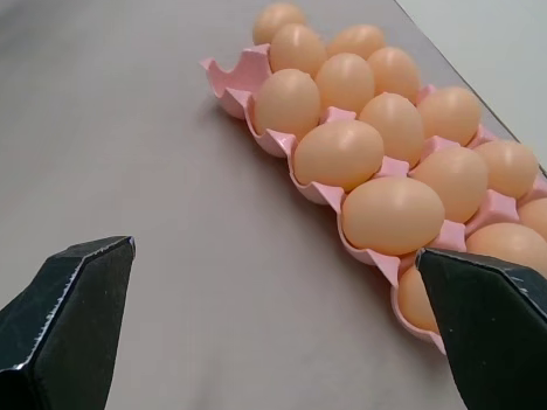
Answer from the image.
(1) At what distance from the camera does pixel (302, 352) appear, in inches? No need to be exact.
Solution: ~8 inches
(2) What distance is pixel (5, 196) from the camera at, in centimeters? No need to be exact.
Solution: ~24 centimeters
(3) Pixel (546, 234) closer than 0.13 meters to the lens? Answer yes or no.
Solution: No
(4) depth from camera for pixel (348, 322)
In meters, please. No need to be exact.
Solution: ~0.23 meters
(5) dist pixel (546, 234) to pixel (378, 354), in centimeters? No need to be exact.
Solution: ~13 centimeters
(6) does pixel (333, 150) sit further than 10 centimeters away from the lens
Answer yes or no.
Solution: Yes
